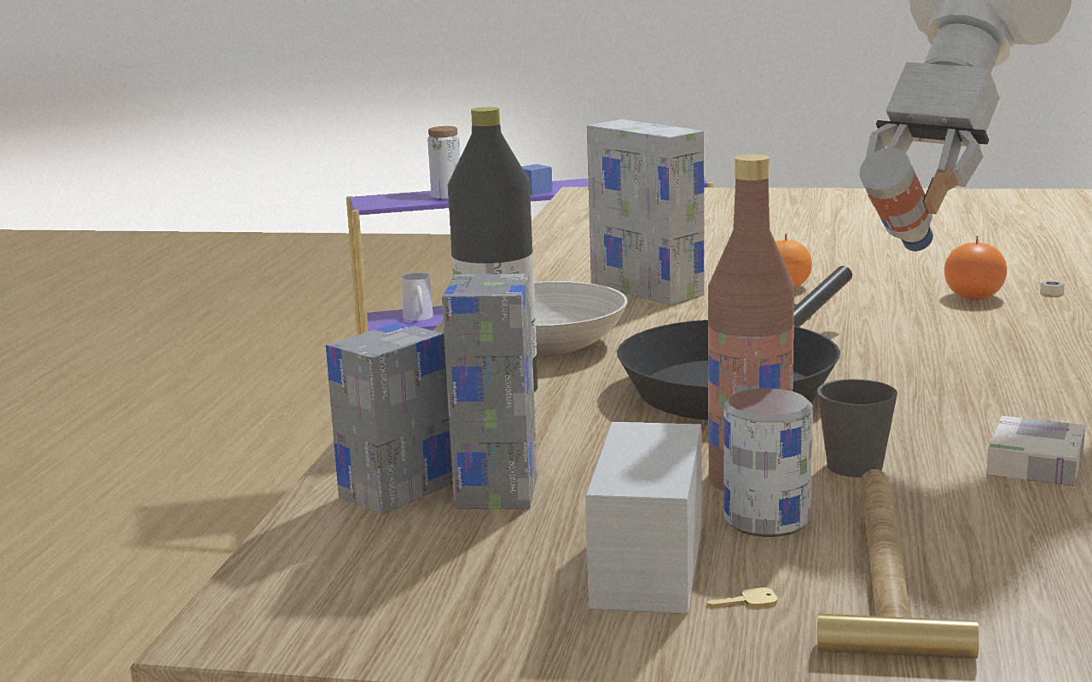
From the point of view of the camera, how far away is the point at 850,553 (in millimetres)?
1176

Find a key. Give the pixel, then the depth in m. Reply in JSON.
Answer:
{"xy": [750, 598], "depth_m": 1.101}

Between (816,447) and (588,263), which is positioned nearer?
(816,447)

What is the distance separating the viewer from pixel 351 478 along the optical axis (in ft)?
4.27

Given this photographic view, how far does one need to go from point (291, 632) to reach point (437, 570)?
0.14 metres

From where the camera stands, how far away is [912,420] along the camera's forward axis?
57.41 inches

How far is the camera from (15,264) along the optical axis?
6.05 meters

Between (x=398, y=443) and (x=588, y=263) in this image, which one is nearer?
(x=398, y=443)

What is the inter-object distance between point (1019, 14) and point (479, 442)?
0.66 m

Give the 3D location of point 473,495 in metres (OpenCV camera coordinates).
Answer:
(-0.065, 0.139, 1.284)

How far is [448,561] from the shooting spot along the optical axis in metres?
1.19

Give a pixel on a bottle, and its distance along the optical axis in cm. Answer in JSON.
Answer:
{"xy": [897, 197], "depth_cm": 131.3}

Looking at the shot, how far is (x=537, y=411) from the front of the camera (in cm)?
152.4

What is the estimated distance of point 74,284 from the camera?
18.718ft

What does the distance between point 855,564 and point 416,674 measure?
373 millimetres

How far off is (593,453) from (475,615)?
13.25 inches

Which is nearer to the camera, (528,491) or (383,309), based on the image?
(528,491)

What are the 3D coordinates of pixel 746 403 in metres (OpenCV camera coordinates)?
(0.168, 0.053, 1.206)

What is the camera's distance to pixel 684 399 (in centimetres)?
147.0
